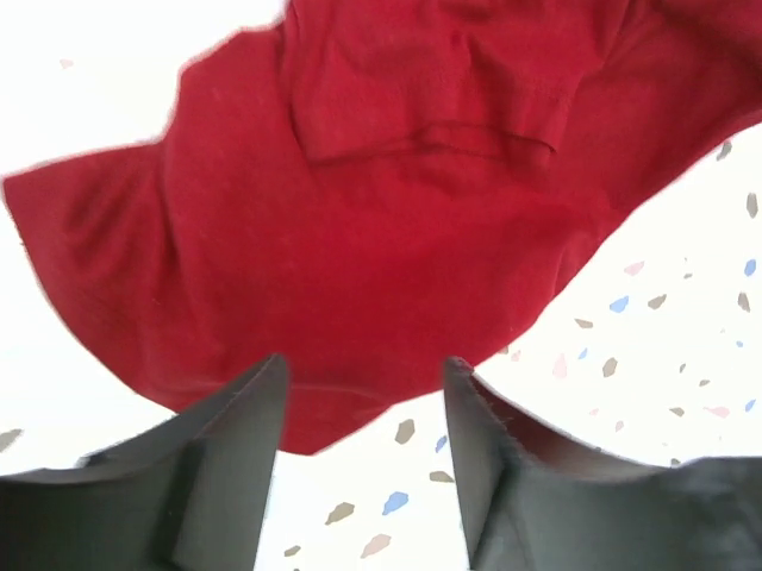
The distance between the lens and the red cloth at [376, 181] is 9.2 inches.
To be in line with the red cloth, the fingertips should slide 0.1 inches to the right.
